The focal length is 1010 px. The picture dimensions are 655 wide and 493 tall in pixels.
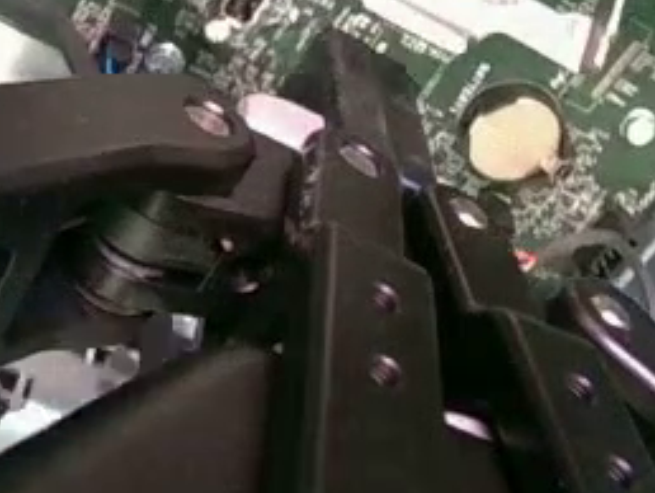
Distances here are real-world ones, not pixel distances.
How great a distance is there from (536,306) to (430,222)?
17 millimetres

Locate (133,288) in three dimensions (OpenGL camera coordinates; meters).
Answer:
(-0.021, -0.004, -0.108)

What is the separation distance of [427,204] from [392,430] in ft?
0.176

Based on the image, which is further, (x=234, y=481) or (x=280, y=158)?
(x=280, y=158)

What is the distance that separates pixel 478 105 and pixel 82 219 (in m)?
0.124

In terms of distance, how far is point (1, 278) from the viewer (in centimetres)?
9.6

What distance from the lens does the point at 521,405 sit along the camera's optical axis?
94 mm

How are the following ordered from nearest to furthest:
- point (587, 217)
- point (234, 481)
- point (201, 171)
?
point (234, 481) < point (201, 171) < point (587, 217)

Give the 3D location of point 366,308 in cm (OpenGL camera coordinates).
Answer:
(0.3, -0.5, -9.1)

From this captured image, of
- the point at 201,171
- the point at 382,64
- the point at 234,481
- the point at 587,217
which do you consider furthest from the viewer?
the point at 587,217

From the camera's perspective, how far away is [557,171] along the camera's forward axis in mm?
226

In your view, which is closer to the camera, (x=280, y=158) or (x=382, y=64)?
(x=280, y=158)

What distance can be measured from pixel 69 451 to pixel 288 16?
14.4cm

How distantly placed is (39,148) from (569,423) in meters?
0.054

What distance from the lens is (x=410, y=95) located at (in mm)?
154

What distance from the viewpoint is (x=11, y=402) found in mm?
149

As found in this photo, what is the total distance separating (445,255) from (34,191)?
5.0 cm

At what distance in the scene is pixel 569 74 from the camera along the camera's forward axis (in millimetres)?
211

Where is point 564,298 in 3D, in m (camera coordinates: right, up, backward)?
(0.029, -0.006, -0.124)

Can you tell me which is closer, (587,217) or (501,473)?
(501,473)

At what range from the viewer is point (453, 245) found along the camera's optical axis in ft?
0.394

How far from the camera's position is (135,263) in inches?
4.22

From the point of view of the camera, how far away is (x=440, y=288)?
115 mm
